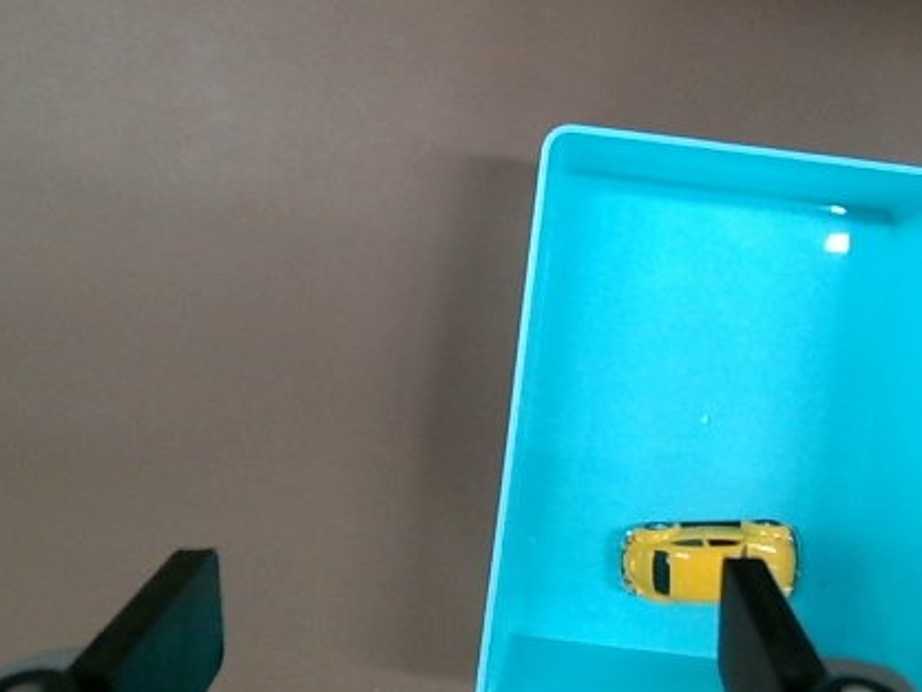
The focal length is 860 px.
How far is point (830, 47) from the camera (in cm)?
55.5
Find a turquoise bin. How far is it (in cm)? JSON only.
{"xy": [752, 326], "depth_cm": 54.9}
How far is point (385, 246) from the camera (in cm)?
55.0
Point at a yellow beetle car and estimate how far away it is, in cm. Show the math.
Location: (673, 560)
Endpoints: (709, 522), (709, 600)
Apparent span = 600 - 522 = 78 px
True span: about 4.5 cm
Depth = focal length * true span / apparent span = 860 * 4.5 / 78 = 49.6 cm
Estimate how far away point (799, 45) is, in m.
0.555
